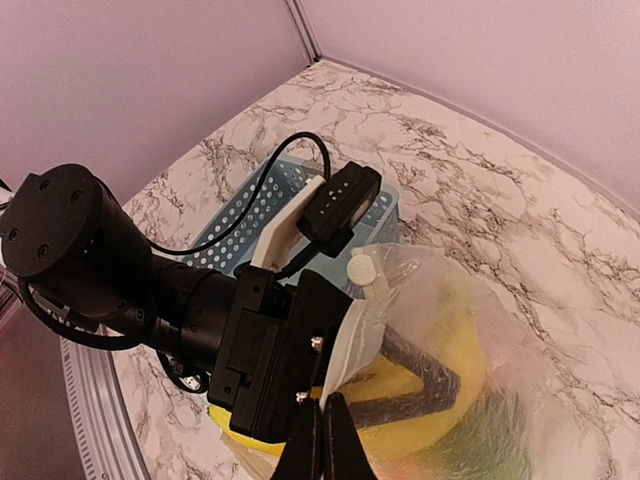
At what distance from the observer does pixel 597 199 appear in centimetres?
34.9

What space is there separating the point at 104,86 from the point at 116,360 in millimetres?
555

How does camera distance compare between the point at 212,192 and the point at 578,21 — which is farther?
the point at 212,192

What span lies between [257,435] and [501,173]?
452 millimetres

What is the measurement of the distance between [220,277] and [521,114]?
492mm

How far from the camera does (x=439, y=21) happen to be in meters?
0.443

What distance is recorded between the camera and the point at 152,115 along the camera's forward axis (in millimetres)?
707

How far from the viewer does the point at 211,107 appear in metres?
0.786

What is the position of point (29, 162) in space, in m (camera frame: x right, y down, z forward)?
(-0.625, -0.165, 0.573)

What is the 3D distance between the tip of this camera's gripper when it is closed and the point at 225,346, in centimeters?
6.1

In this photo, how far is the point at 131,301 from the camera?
15.2 centimetres

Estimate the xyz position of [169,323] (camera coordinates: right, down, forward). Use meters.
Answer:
(-0.076, 0.046, 0.169)

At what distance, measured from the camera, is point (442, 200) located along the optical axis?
0.438m

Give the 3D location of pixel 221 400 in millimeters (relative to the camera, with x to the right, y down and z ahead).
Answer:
(-38, 69, 132)

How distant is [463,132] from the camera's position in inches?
19.36

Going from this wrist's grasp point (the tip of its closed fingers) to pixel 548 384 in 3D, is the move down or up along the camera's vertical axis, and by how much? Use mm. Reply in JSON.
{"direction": "down", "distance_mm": 97}

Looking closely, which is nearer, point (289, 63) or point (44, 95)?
point (44, 95)

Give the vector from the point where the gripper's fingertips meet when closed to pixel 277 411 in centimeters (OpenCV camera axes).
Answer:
(-1.5, 1.7, 3.1)

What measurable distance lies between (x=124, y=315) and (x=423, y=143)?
0.478 m

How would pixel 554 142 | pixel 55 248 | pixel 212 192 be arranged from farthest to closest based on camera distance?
pixel 212 192
pixel 554 142
pixel 55 248

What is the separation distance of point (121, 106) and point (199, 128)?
0.681 ft

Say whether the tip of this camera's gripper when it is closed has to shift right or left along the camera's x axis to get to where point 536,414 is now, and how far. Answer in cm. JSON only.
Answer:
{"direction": "right", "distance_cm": 22.0}

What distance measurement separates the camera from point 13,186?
0.567 meters

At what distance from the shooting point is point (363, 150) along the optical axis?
541mm

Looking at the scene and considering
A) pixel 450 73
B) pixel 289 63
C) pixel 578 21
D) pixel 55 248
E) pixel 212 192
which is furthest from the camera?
pixel 289 63

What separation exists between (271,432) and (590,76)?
1.560ft

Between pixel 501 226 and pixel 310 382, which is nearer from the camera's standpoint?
pixel 310 382
